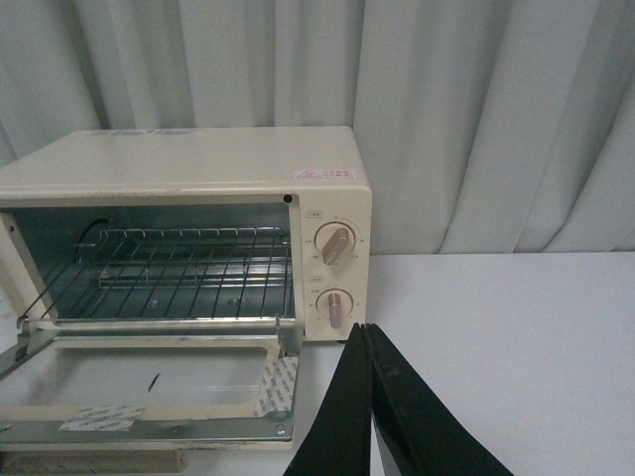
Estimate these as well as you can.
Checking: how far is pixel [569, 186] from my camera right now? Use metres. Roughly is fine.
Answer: 0.54 metres or so.
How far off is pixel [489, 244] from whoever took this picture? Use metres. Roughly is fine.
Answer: The depth is 0.59 metres.
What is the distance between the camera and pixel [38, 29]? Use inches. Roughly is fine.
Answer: The depth is 17 inches.
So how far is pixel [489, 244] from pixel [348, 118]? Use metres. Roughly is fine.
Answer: 0.28 metres or so.
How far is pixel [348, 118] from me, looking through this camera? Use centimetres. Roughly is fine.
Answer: The camera is 51 centimetres from pixel [348, 118].
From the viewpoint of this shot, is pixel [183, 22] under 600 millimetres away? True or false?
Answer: true
